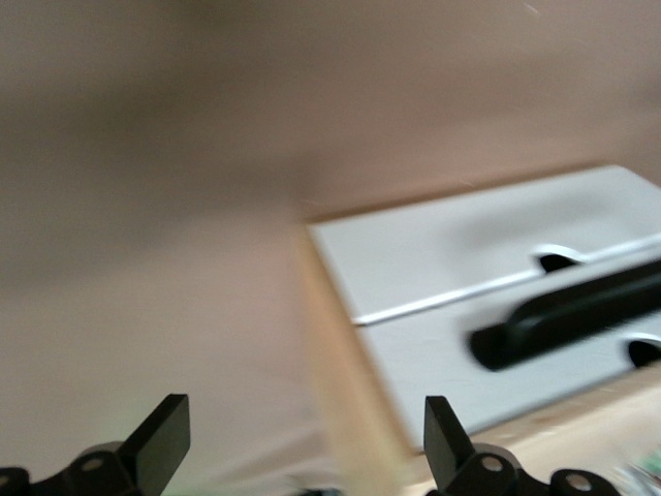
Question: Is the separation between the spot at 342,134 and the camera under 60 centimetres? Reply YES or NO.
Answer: YES.

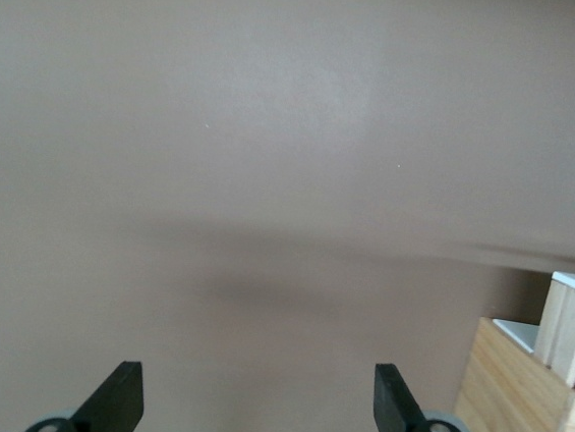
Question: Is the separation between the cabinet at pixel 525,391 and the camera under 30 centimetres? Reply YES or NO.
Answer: NO.

